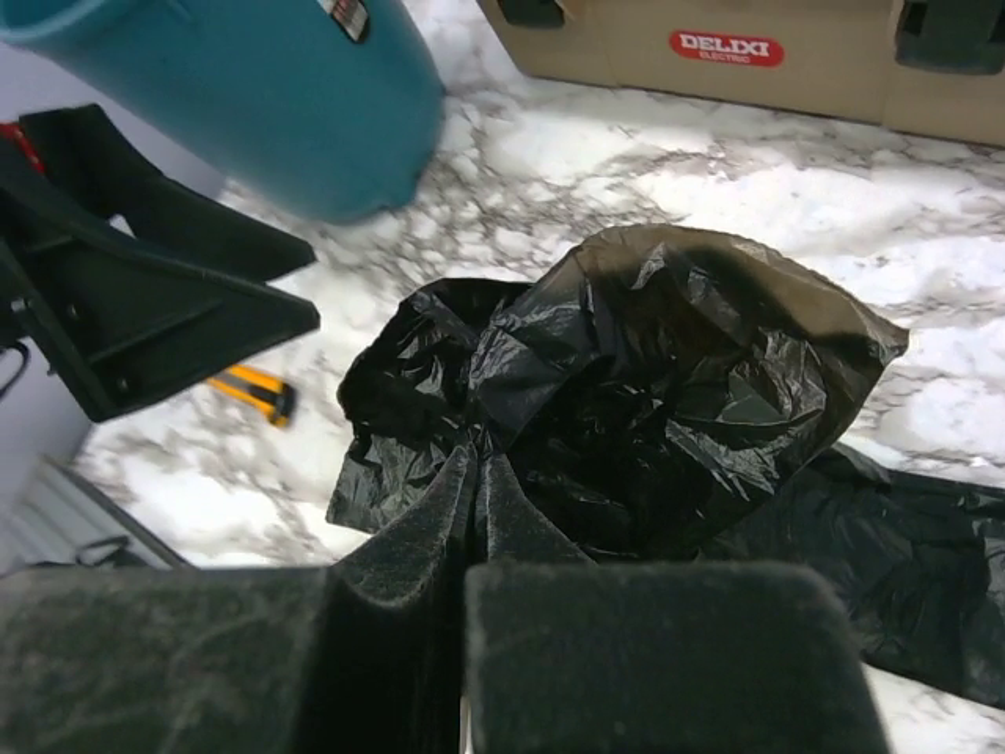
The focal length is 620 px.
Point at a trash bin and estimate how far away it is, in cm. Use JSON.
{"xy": [311, 101], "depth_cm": 43.6}
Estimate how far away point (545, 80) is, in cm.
54.8
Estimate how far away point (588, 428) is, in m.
0.18
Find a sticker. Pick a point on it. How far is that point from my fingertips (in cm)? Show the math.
Where the fingertips would meet: at (483, 462), depth ≈ 14.9 cm
Sticker: at (699, 46), depth ≈ 41.4 cm
Forward = object depth - fingertip depth = 41.4 - 14.9 = 26.5 cm
Right of the fingertips ≈ 13.6 cm
Down from the fingertips ≈ -24.7 cm
Distance = √(forward² + right² + down²) = √(26.5² + 13.6² + (-24.7)²) = 38.7 cm
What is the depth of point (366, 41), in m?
0.44
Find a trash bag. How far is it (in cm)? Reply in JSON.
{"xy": [654, 384], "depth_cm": 17.3}
